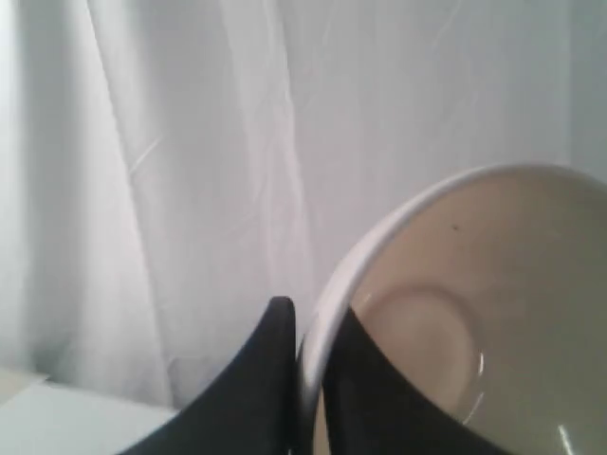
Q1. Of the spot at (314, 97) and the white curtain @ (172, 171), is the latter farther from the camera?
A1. yes

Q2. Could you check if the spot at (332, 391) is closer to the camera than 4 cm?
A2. no

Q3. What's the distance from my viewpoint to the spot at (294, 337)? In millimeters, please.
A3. about 95 mm

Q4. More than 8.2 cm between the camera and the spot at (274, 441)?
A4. no

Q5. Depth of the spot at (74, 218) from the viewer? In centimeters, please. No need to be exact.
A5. about 71 cm

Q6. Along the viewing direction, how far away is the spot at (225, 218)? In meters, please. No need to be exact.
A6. about 0.57 m

